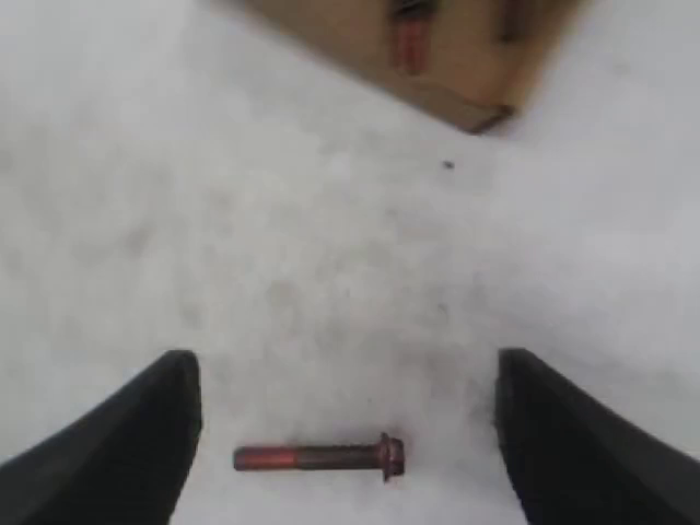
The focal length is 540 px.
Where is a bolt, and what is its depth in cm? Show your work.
Position in the image: (318, 455)
Endpoints: (233, 457), (404, 457)
Size in the image = 404 − 233 = 171 px
Physical size ≈ 7.7 cm
Distance = focal length × physical size ÷ size in the image = 540 × 7.7 ÷ 171 = 24.3 cm
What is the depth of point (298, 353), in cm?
25.0
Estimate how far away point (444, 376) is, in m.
0.254
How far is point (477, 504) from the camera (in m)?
0.252
